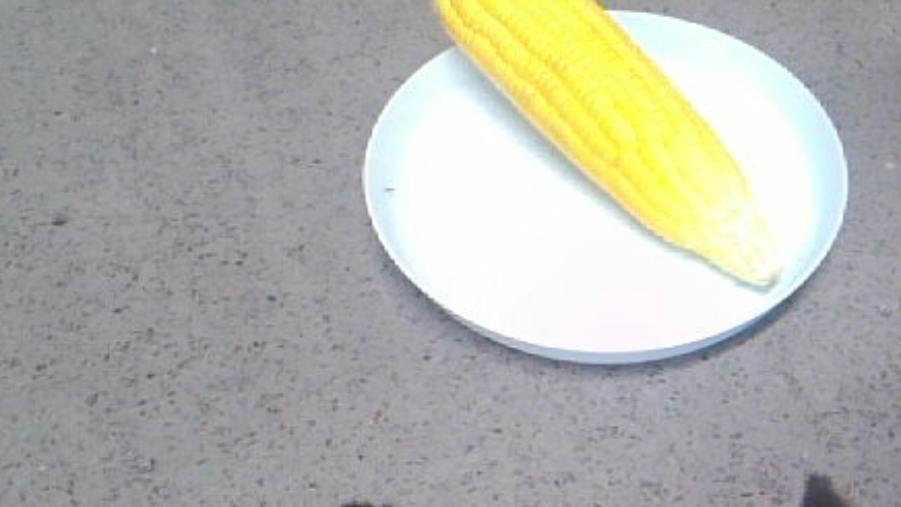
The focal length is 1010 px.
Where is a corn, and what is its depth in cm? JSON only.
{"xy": [511, 7], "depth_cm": 38.4}
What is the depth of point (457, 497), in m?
0.325
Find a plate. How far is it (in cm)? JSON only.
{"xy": [488, 220], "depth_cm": 39.1}
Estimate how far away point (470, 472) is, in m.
0.330
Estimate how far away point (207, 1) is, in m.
0.480
